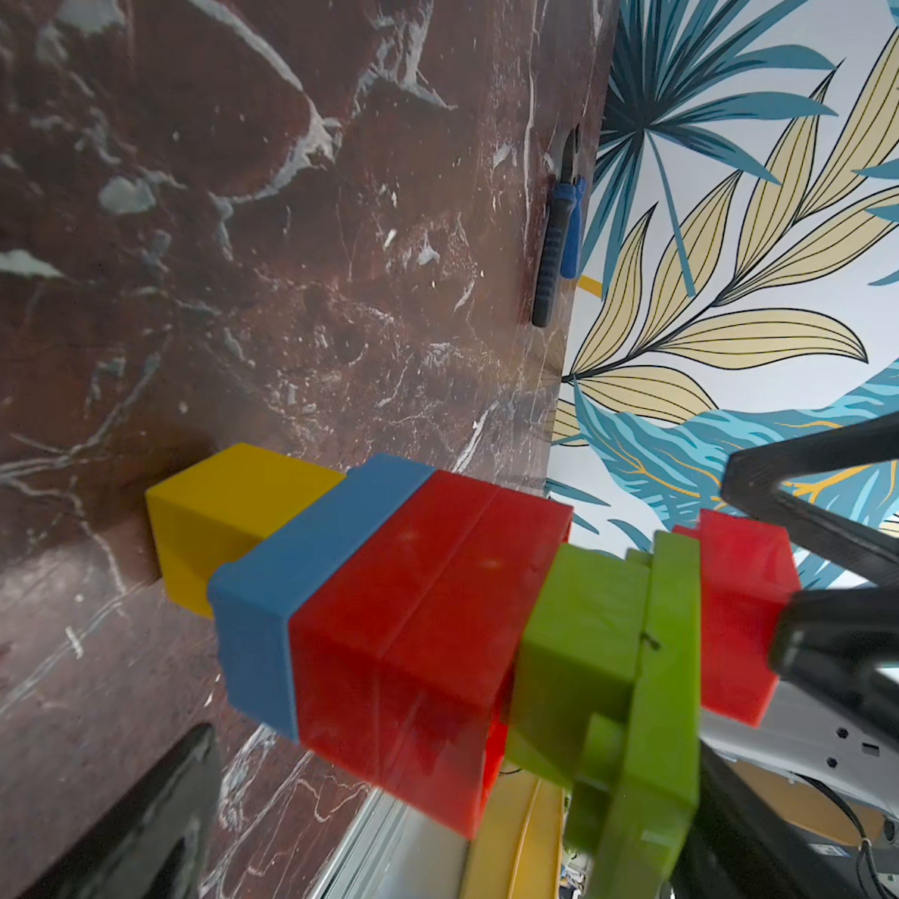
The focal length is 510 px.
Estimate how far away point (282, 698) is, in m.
0.099
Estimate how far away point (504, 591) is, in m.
0.098
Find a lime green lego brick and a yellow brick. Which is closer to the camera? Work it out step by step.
Lime green lego brick: at (583, 629), depth ≈ 9.0 cm
Yellow brick: at (235, 497), depth ≈ 12.5 cm
Depths: 9.0 < 12.5
Closer to the camera: lime green lego brick
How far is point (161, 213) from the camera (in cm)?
12.0
